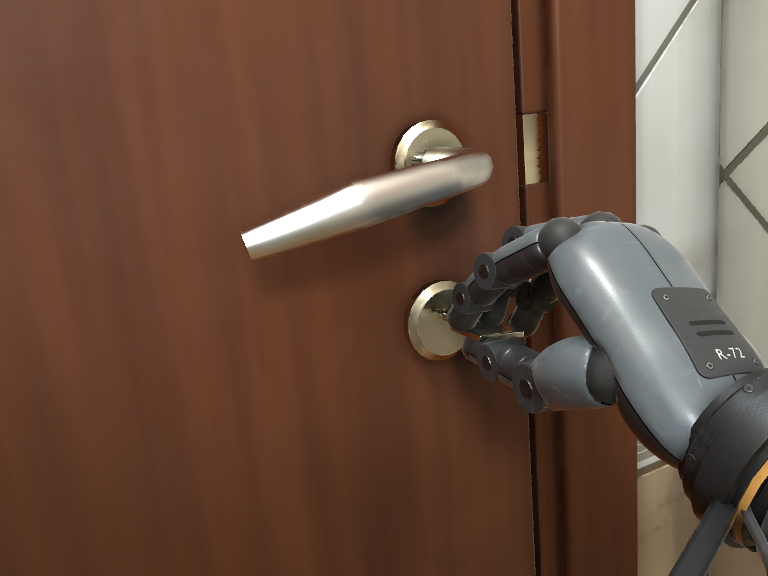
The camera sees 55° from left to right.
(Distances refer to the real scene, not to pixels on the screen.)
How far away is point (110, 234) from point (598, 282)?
0.686 feet

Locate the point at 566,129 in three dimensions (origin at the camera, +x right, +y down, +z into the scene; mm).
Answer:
(106, -92, 423)

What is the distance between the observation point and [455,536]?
17.79 inches

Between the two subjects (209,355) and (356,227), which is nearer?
(356,227)

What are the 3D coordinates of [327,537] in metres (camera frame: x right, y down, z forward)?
(-0.031, 0.139, 0.407)

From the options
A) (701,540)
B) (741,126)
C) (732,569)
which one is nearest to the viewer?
(701,540)

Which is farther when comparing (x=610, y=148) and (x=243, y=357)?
(x=610, y=148)

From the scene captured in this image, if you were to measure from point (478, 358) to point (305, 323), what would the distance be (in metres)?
0.090

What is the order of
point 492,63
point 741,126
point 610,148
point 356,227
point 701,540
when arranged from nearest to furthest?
point 701,540, point 356,227, point 492,63, point 610,148, point 741,126

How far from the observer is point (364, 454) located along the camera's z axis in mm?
409

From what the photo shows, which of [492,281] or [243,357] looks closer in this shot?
[492,281]

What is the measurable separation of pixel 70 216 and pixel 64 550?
155 millimetres

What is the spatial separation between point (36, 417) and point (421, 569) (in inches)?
9.51

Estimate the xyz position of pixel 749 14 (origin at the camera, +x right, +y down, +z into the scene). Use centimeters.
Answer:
(23.4, -17.5, 46.9)

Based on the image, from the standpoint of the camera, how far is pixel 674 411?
253 millimetres

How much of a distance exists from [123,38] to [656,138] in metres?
0.331

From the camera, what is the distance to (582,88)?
42.4cm

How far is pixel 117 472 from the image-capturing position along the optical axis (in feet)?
1.131

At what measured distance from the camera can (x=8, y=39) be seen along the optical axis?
293 mm

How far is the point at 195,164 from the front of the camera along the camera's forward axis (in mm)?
337

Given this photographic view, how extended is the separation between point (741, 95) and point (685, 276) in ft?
0.840

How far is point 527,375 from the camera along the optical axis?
318 millimetres

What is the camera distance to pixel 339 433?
399 mm
